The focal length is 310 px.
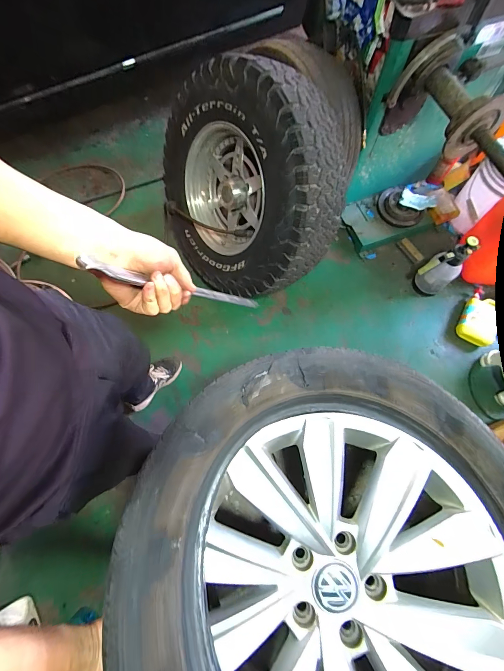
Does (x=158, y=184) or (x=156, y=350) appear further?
(x=158, y=184)

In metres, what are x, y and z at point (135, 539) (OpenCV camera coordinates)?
(-0.139, 0.245, 0.375)

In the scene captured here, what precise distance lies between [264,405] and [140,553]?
0.759 feet

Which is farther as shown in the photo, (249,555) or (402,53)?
(402,53)

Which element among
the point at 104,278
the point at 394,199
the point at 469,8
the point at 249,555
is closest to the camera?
the point at 104,278

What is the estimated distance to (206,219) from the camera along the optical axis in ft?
4.174

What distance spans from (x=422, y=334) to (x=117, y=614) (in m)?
1.335

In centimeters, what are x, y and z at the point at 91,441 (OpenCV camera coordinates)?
(-23.2, 15.3, 45.3)

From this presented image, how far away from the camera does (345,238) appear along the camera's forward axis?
1.483 meters

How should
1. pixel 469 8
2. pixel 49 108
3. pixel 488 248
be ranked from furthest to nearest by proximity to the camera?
1. pixel 49 108
2. pixel 488 248
3. pixel 469 8

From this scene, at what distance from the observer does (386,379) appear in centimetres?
49.4

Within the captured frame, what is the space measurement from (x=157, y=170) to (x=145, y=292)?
5.043ft

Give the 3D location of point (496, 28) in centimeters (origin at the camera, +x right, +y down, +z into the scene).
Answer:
(70.1, -88.1, 89.9)

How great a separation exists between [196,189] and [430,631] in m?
1.396

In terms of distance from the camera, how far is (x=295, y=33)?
64.22 inches

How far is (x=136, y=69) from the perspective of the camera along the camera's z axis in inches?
67.67

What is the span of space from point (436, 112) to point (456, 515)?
1289 millimetres

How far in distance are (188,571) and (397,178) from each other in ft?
5.294

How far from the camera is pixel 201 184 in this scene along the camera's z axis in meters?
1.274

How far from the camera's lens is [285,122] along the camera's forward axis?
32.64 inches

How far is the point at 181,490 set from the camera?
395mm

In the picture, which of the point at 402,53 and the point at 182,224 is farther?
the point at 182,224

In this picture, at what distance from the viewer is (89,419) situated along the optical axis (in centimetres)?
44.5
